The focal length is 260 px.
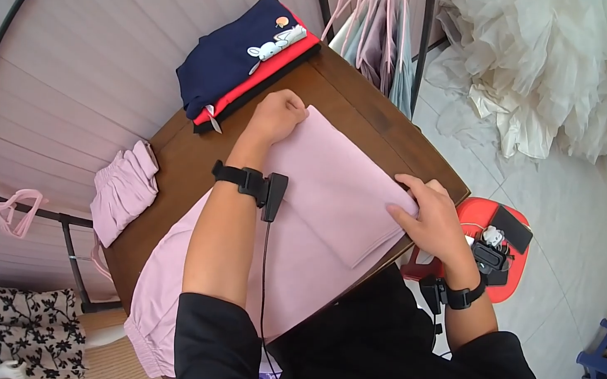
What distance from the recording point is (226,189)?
300 millimetres

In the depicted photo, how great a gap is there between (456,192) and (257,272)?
349 millimetres

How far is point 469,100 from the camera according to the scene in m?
0.999

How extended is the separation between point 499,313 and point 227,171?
1326 millimetres

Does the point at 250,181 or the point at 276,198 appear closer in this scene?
the point at 250,181

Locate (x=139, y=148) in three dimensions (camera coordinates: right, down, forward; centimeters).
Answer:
(-39.4, -9.6, 51.5)

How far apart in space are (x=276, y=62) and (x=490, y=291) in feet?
2.611

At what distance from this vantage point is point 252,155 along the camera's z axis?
1.050ft

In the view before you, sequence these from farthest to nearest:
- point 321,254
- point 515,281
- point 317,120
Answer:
point 515,281, point 317,120, point 321,254

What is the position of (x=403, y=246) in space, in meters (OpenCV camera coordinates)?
(0.151, 0.087, 0.363)

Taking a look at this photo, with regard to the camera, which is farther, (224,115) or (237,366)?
(224,115)

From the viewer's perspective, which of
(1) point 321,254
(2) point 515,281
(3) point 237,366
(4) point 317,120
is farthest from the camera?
(2) point 515,281

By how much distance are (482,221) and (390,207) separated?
0.444m

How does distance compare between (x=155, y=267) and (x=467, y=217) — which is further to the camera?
(x=467, y=217)

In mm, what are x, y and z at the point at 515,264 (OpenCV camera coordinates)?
(601, 219, 521)

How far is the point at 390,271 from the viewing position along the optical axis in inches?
22.10

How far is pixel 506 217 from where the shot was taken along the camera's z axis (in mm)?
839

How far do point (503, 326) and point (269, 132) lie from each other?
1382 mm

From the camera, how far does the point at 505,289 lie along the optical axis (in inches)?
20.54

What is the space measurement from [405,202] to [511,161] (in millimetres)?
1017

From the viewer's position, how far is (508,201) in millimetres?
948

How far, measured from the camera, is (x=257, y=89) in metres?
0.470

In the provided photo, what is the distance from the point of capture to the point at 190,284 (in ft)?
0.840
